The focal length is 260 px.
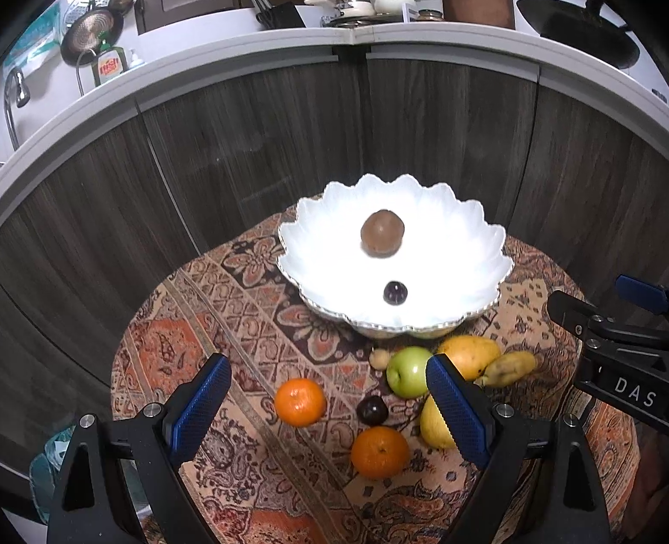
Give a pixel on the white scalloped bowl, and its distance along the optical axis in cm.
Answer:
(473, 233), 32.7 cm

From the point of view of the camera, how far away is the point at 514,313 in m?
0.264

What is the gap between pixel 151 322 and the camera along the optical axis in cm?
31.1

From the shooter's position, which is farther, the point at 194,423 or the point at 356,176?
the point at 356,176

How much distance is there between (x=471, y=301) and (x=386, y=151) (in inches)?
16.26

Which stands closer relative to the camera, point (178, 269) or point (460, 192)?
point (178, 269)

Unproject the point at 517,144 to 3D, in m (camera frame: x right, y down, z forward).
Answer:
(0.289, -0.205, 0.307)

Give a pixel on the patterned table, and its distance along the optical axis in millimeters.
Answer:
[229,301], 330 millimeters

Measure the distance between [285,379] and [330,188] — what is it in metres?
0.275

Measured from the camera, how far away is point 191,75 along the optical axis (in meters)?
0.282

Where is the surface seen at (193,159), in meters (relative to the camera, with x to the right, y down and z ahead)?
(-0.234, -0.193, 0.369)

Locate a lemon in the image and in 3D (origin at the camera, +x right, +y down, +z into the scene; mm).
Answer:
(432, 426), at (77, 119, 170)

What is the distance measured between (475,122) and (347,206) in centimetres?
27.0

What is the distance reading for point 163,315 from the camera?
321 mm

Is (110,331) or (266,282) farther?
(110,331)

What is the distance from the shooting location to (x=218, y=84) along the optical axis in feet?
1.051

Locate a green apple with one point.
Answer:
(407, 372)

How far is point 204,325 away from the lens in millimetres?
304

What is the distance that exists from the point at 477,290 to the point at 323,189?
430 mm

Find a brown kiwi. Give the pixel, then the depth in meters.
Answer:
[382, 232], 0.334 meters

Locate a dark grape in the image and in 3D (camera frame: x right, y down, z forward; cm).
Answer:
(395, 292), at (6.8, 2.2, 29.0)

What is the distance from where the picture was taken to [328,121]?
1.649 ft

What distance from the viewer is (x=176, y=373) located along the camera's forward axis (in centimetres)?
25.5
